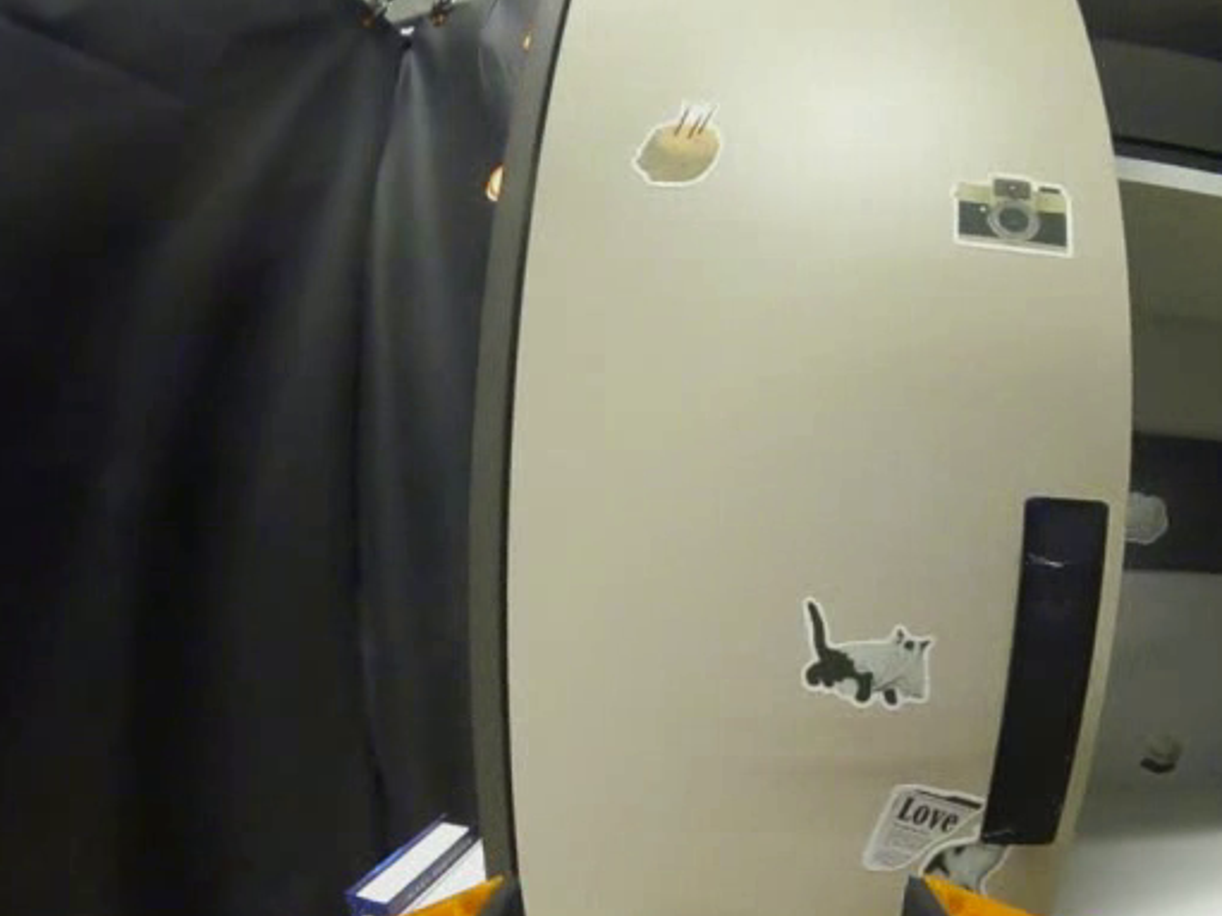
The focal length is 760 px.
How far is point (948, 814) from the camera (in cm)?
29.6
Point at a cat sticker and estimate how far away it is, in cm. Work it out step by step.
Location: (874, 673)
Endpoints: (809, 644), (930, 681)
Size in pixels = √((930 − 809)² + (681 − 644)²) = 127 px
Actual size ≈ 5.2 cm
Distance from the camera = focal length × actual size / size in pixels = 760 × 5.2 / 127 = 31.1 cm
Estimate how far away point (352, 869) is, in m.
0.786
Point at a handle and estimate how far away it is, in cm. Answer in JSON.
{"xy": [1065, 536], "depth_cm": 23.8}
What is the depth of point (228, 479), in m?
0.627
